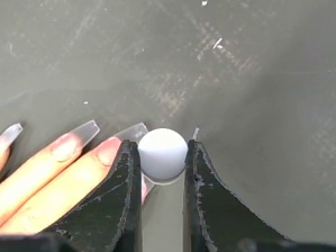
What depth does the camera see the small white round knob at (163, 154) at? roughly 13.0 cm
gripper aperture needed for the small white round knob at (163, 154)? roughly 1.4 cm
